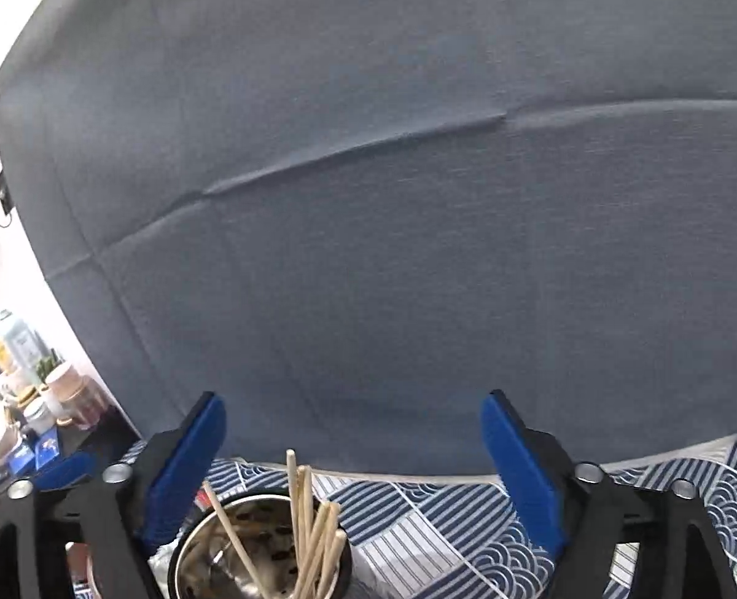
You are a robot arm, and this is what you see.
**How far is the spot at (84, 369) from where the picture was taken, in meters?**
0.480 m

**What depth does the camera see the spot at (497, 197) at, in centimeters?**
20.2 cm

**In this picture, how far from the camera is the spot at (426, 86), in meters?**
0.181 m

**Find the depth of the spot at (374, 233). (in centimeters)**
23.4 cm

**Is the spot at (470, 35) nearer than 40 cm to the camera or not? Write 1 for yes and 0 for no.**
1

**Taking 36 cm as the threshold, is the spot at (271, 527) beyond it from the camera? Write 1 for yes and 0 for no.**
0

